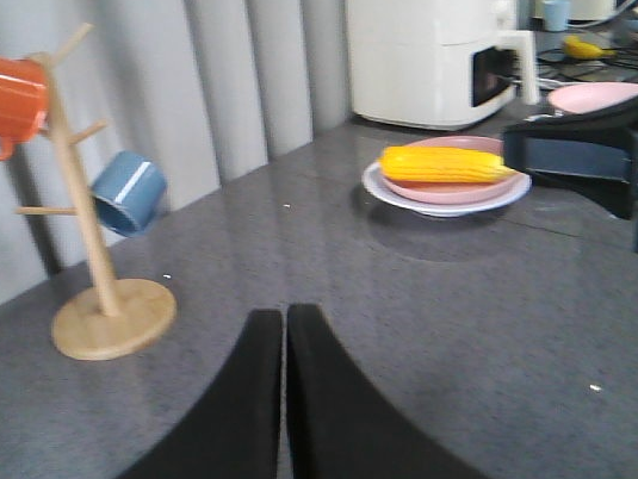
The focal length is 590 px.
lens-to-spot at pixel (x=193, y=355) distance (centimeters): 53.8
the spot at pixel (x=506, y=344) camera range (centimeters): 51.3
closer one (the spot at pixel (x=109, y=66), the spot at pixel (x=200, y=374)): spot at pixel (x=200, y=374)
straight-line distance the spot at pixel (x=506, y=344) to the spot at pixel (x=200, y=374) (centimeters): 26.1
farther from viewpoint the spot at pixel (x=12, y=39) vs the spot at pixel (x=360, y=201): spot at pixel (x=360, y=201)
